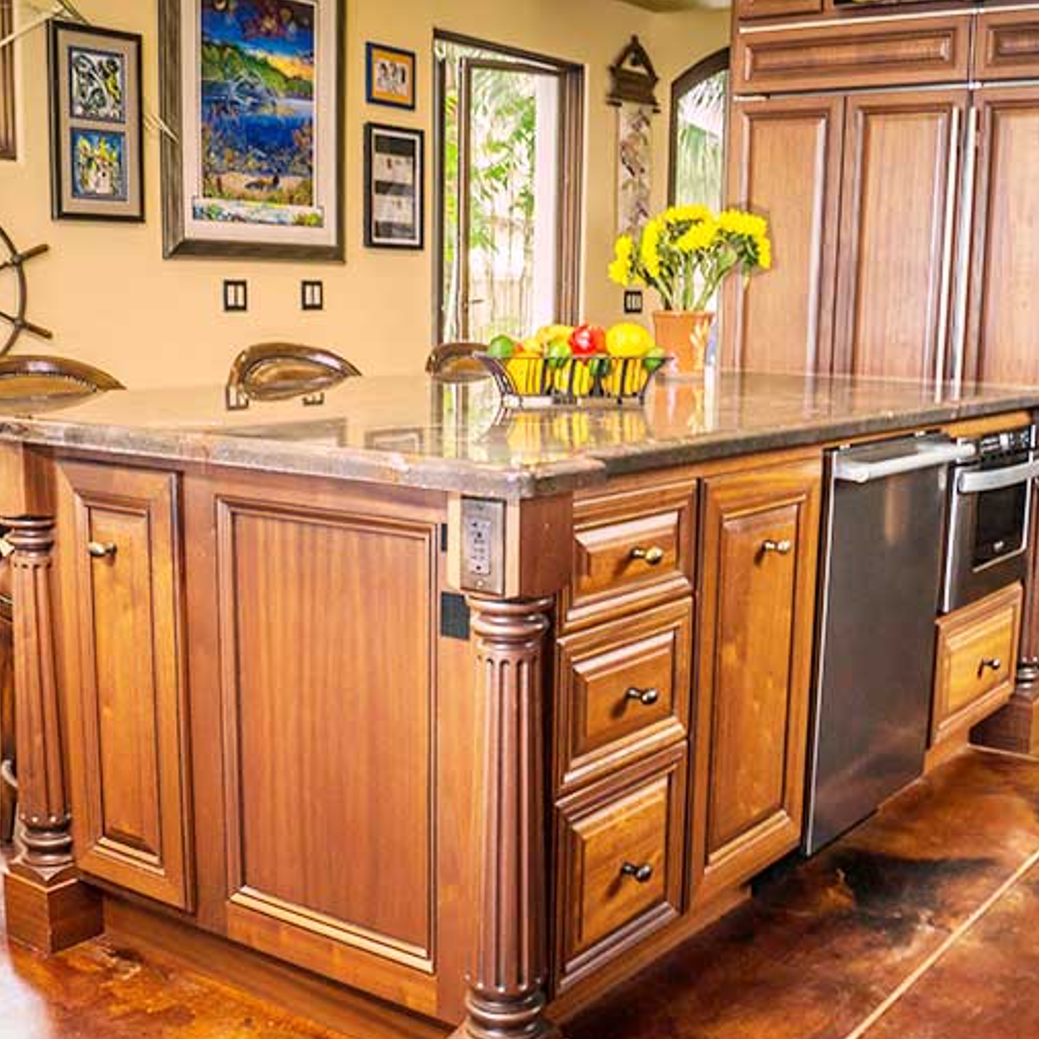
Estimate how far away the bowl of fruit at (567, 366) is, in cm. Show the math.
Opposite edges: (493, 368), (670, 359)
Physical size ≈ 31.0 cm
Size in pixels = √((670 - 493)² + (368 - 359)²) = 177 px
Focal length ≈ 1500 px
Distance from the camera = focal length · physical size / size in pixels = 1500 · 31.0 / 177 = 262.7 cm
